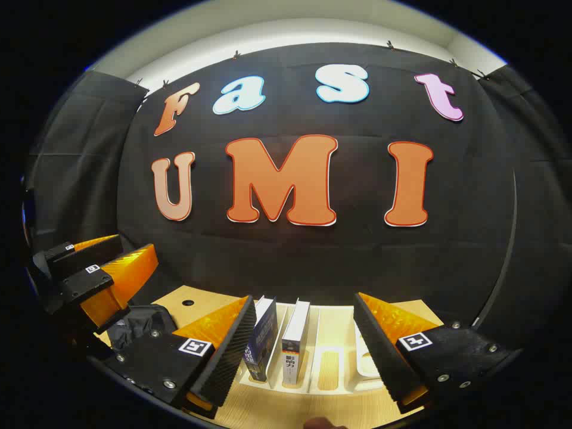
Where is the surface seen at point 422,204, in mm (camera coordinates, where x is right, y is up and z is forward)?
(419, 38, 487)

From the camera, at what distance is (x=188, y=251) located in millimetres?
762

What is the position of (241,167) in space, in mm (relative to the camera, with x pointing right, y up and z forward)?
(-149, 177, 618)

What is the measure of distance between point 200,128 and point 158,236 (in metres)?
0.60

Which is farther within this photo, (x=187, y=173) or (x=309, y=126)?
(x=187, y=173)

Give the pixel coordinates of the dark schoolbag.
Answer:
[142, 324]

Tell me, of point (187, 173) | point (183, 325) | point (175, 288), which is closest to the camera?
point (183, 325)

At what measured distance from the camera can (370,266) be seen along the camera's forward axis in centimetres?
58.8

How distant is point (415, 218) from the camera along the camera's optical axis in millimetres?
503

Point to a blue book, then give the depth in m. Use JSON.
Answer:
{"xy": [263, 337], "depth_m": 0.301}

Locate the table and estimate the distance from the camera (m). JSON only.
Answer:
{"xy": [200, 306], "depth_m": 0.661}

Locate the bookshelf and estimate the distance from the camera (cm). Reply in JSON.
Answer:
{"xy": [326, 363], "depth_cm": 34.2}

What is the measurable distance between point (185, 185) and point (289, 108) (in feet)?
1.67

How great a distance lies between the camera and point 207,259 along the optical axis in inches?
29.43

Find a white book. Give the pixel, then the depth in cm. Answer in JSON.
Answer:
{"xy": [296, 340], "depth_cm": 23.5}

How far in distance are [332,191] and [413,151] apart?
301mm

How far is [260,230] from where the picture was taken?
654 millimetres

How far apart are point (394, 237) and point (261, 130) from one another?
0.58m

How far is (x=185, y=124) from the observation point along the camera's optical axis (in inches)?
25.91

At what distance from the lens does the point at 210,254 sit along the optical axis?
2.416ft

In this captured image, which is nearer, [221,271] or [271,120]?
[271,120]

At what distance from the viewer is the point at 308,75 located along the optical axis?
508 millimetres
